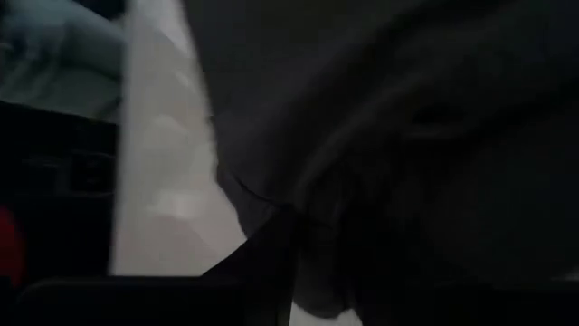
- Tell me the distance between the camera and the point at [563, 254]. Tell me briefly.
- It's about 3.7 inches away.
- please estimate depth for the point at [332, 94]
Tell me briefly.
- It's 5.1 inches away.
- Under 5 inches from the camera, the point at [155, 14]? Return a boolean.
- false
- From this vantage point, how far off is the point at [334, 117]? Tell me briefly.
- 5.0 inches, roughly.
- If you measured straight from the point at [391, 215] to the point at [563, 254] with a ruler, what would you get? Tell me briefly.
- I get 2.2 inches.
- depth from camera for the point at [391, 215]
Tell me briefly.
- It's 4.3 inches away.
- What distance separates the point at [560, 22] from the camera? Tell me briefly.
- Estimated at 4.1 inches.
